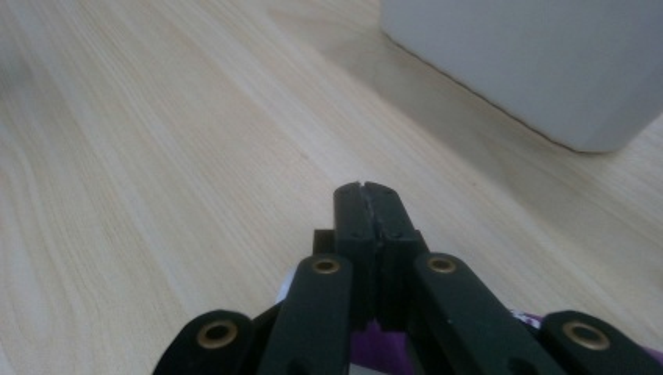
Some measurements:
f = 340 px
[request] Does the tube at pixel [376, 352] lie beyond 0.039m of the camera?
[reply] yes
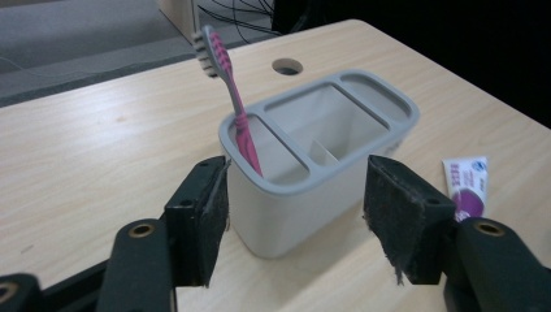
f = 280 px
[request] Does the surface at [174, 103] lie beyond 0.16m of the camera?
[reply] yes
